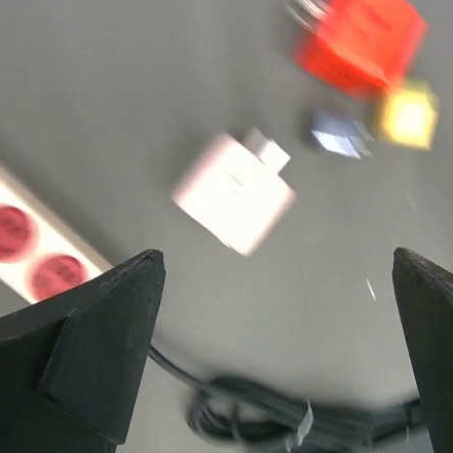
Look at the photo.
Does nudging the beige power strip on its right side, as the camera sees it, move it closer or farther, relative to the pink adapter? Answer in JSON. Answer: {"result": "farther"}
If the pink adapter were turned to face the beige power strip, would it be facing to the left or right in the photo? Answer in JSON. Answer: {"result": "left"}
